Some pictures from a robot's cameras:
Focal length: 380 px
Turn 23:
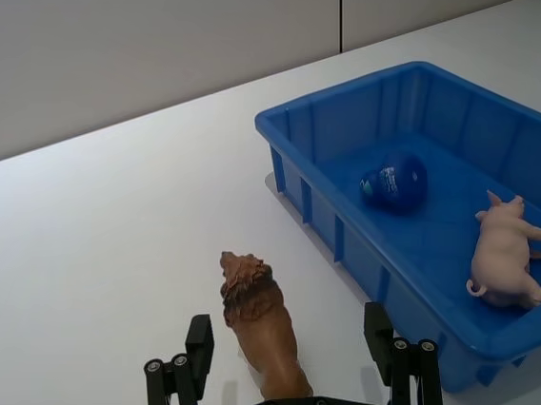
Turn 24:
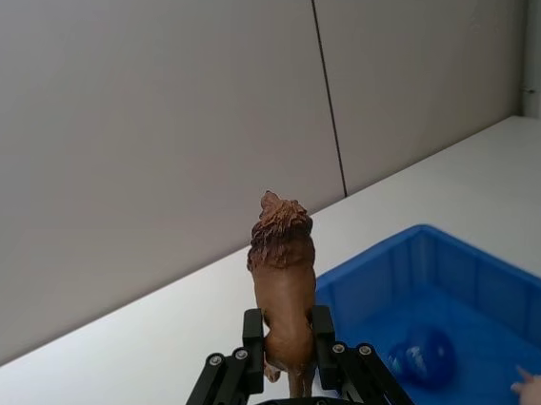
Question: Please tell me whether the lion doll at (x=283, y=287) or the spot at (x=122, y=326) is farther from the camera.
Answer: spot at (x=122, y=326)

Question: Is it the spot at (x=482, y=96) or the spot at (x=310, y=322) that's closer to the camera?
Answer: spot at (x=310, y=322)

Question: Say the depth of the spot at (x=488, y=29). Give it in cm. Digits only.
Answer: 64.4

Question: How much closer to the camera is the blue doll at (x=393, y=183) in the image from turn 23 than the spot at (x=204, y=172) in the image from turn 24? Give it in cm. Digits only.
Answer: 22.2

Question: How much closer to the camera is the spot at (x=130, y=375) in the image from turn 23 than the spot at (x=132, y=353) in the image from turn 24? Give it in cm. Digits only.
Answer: 18.1

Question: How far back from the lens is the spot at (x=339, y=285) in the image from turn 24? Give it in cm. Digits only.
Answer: 34.7

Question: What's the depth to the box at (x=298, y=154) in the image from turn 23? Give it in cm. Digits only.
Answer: 25.8

